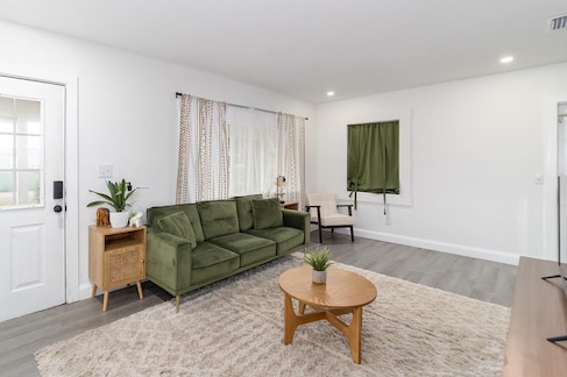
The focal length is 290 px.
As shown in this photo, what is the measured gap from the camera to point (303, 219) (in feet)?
14.0

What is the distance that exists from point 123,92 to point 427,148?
14.7ft

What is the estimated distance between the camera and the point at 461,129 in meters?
4.64

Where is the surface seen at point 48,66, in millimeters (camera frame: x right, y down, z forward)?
(-2228, -1151, 2450)

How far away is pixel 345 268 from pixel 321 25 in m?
2.84

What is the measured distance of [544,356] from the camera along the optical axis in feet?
3.82

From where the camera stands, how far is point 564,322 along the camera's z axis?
1392 millimetres

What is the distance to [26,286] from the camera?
2480 millimetres

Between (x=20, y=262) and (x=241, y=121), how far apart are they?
10.3 feet

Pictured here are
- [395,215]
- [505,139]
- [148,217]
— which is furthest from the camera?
[395,215]

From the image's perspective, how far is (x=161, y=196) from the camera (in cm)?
344

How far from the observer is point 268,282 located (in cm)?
341

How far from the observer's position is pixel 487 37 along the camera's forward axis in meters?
3.06

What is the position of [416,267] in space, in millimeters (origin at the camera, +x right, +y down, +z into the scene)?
(1679, 992, 4149)

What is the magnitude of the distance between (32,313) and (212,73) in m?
3.34

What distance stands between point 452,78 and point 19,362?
571 cm

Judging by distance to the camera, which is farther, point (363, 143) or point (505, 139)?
point (363, 143)

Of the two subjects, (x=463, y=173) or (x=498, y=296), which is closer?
(x=498, y=296)

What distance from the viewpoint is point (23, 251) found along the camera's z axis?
2443mm

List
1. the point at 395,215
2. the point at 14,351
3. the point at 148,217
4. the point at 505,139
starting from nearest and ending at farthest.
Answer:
the point at 14,351, the point at 148,217, the point at 505,139, the point at 395,215

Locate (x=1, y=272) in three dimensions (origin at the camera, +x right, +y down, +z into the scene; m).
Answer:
(-2.44, 0.72, 2.32)

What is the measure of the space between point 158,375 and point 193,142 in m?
2.62
